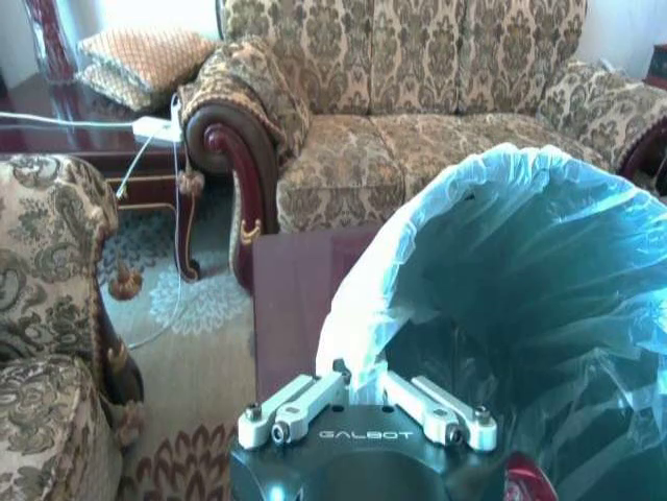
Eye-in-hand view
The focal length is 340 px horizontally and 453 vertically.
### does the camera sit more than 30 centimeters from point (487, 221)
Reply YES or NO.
NO.

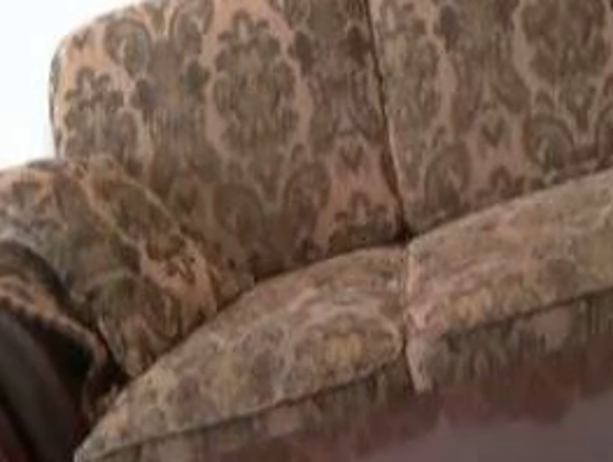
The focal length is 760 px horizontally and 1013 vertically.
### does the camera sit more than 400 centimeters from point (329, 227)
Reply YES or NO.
NO.

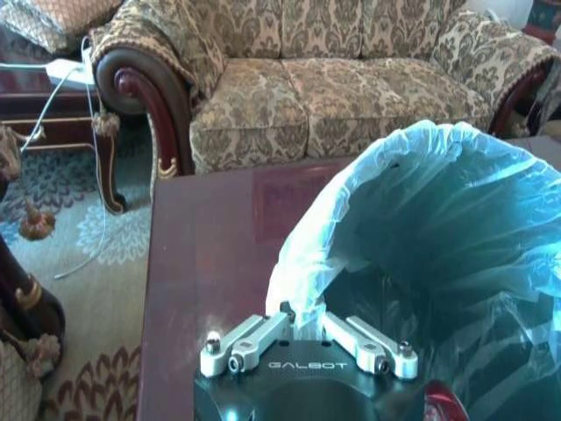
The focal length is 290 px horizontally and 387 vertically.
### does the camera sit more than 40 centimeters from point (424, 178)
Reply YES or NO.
NO.

